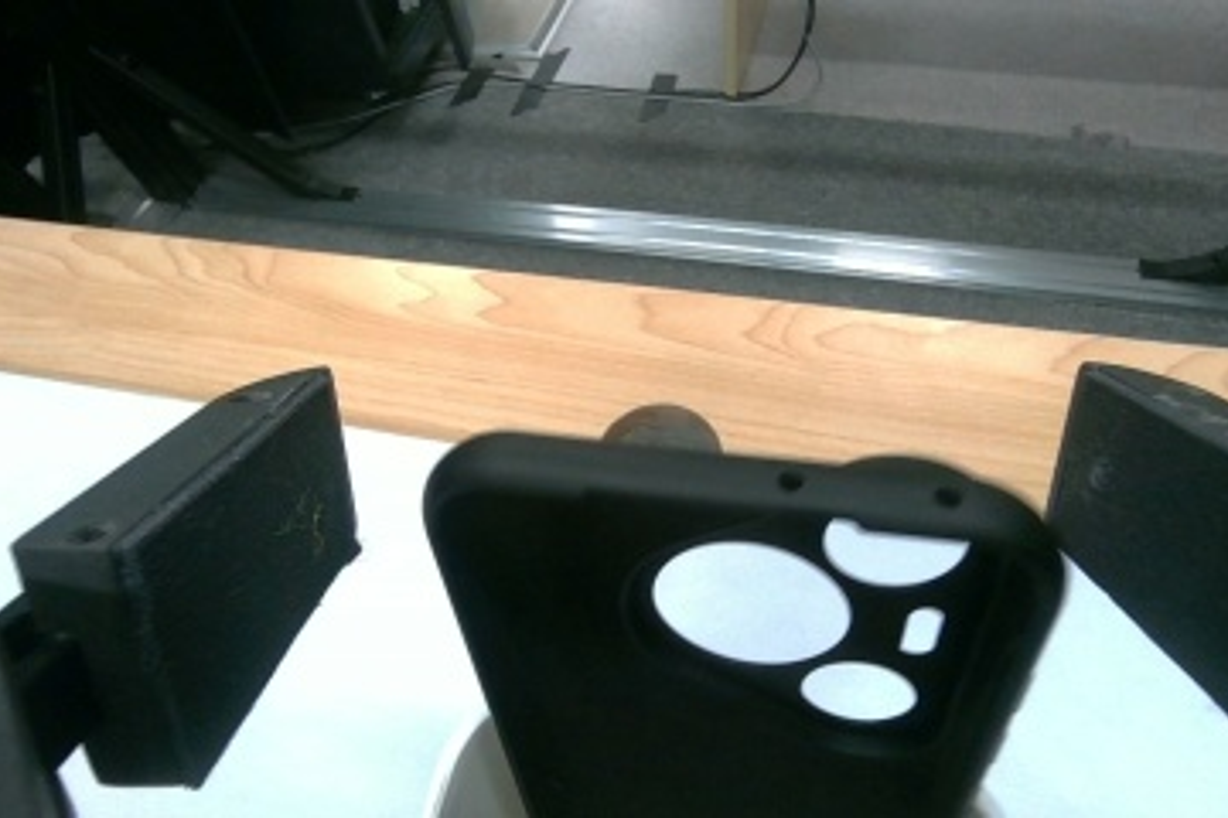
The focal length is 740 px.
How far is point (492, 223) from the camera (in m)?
1.293
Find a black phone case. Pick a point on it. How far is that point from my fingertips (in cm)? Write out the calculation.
Where the fingertips would meet: pixel (705, 451), depth ≈ 11.2 cm
Black phone case: pixel (656, 727), depth ≈ 11.4 cm
Forward = object depth − fingertip depth = 11.4 − 11.2 = 0.2 cm
Right of the fingertips ≈ -0.7 cm
Down from the fingertips ≈ 4.3 cm
Straight-line distance = √(forward² + right² + down²) = √(0.2² + (-0.7)² + 4.3²) = 4.4 cm
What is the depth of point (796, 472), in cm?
8.5
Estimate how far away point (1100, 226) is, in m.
1.197
